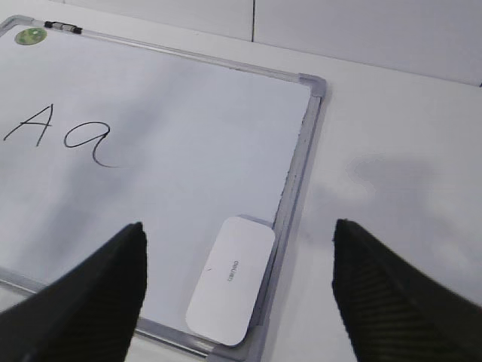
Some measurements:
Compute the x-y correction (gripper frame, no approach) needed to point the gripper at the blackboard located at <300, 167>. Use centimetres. 9cm to the right, 14cm down.
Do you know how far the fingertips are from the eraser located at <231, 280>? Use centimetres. 28cm.
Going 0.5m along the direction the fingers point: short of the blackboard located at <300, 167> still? No.
